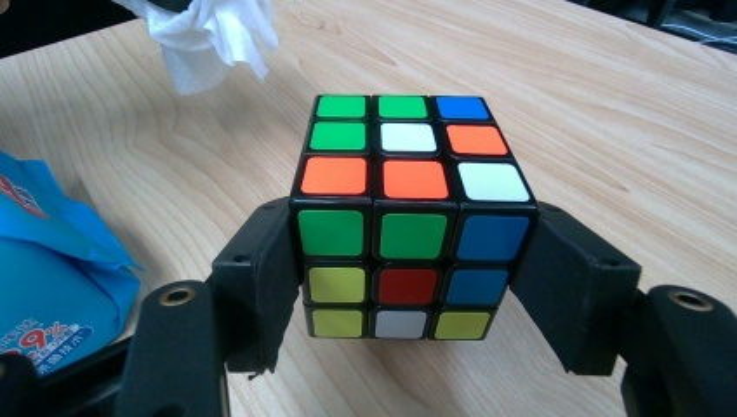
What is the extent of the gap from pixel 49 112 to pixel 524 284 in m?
0.327

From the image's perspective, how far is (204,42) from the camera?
0.540 ft

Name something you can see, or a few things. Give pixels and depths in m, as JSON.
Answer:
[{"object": "wipe", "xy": [209, 33], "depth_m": 0.159}, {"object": "cube", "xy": [409, 216], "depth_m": 0.078}]

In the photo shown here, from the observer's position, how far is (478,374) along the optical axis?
140 mm

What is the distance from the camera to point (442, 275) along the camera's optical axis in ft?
0.291

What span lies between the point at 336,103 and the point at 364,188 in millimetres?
38

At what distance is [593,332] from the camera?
0.066 m

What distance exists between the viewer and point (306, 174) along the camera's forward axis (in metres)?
0.082

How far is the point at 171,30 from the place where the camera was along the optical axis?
157 millimetres

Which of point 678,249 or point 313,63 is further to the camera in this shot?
point 313,63

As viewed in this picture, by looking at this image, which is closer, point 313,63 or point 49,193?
point 49,193

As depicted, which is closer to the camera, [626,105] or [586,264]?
[586,264]

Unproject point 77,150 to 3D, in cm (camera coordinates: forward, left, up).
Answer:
(23.6, 18.2, 3.7)

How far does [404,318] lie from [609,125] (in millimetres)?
208

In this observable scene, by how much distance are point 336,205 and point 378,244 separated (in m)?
0.014

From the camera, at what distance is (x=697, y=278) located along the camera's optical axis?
0.532 feet

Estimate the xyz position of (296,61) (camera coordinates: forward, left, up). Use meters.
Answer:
(0.295, 0.055, 0.116)

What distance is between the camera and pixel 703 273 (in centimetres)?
16.4
